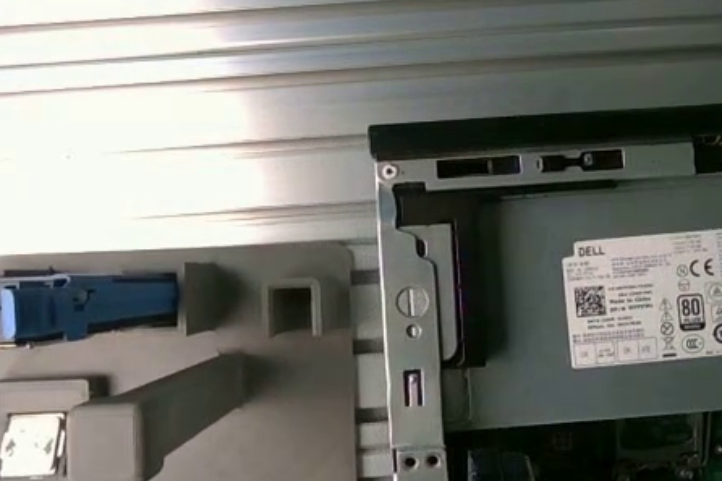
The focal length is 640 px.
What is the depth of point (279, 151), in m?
0.376
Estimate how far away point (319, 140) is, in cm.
37.7
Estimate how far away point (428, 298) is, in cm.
20.1
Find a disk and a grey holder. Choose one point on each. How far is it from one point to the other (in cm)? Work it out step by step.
Disk: at (57, 306), depth ≈ 22.5 cm
Grey holder: at (264, 404), depth ≈ 36.3 cm
Gap across the image ≈ 7.8 cm
Depth gap = 36.3 − 22.5 = 13.8 cm
Distance = √(gap across the image² + depth gap²) = √(7.8² + 13.8²) = 15.9 cm
